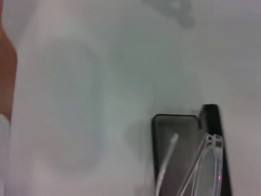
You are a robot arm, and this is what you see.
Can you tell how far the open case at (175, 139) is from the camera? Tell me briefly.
Its depth is about 310 millimeters.
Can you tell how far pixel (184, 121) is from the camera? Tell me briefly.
Its depth is about 321 millimeters.
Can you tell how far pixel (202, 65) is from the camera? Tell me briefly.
Its depth is about 368 millimeters.
